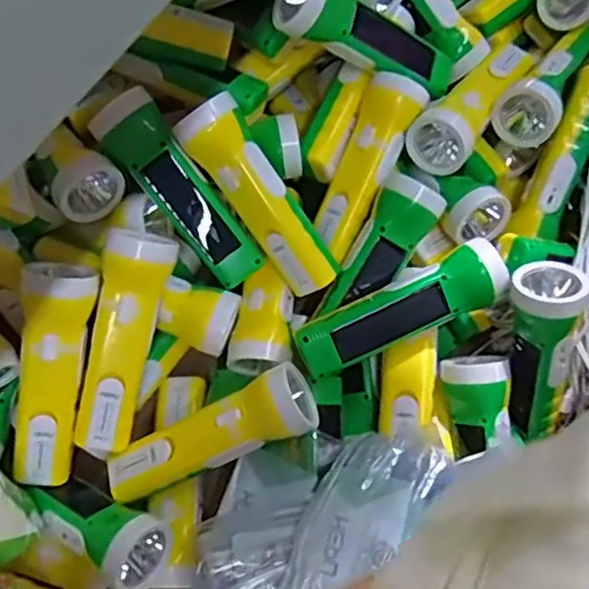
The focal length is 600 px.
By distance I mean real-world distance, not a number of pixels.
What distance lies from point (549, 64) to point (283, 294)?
11.72 inches

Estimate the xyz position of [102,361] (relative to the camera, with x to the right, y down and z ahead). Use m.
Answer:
(-0.139, 0.049, 0.439)

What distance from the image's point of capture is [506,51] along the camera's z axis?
54.9 centimetres

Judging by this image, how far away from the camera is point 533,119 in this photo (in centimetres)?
50.1

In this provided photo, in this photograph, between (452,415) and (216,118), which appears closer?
(216,118)

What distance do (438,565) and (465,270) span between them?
1.099ft

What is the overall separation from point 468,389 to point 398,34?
294 millimetres

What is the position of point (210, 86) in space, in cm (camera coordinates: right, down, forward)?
(-6.6, -16.5, 47.8)

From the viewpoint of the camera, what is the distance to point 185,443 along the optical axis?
454mm

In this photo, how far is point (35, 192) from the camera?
1.500ft

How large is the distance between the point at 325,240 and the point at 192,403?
0.179m

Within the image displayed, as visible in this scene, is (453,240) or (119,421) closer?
(119,421)

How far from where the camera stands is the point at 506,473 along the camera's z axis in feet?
0.485

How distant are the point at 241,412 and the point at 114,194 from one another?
194mm

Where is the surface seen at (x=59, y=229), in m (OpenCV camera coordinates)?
(-0.188, -0.052, 0.481)

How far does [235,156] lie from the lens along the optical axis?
453 mm

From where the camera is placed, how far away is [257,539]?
1.419ft

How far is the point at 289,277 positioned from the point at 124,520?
221 millimetres

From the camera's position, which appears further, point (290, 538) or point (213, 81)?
point (213, 81)

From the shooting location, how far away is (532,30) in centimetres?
59.1

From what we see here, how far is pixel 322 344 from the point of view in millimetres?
450
